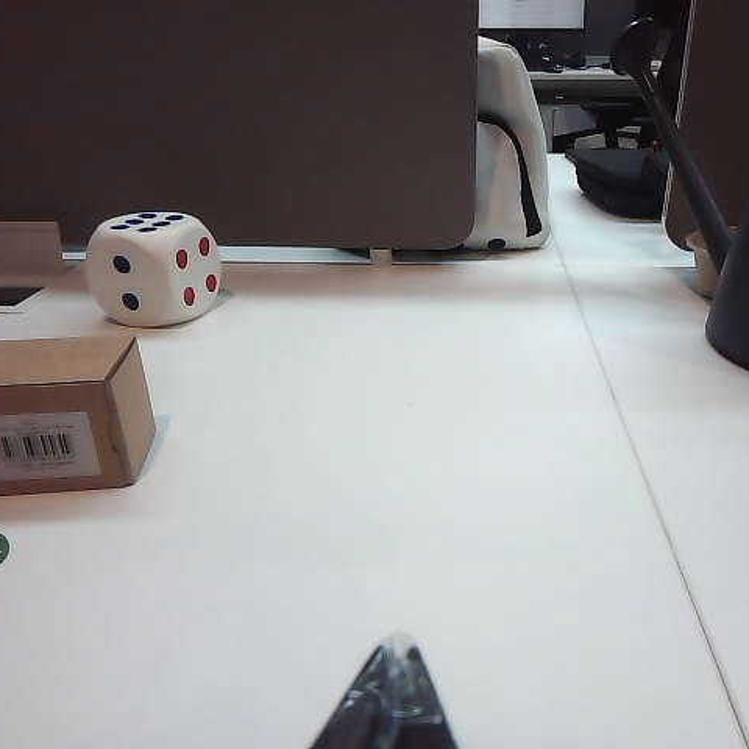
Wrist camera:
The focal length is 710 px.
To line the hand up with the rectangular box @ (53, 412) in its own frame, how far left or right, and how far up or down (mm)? left by 212; down by 133
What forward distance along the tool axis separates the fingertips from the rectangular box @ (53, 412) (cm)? 24.3
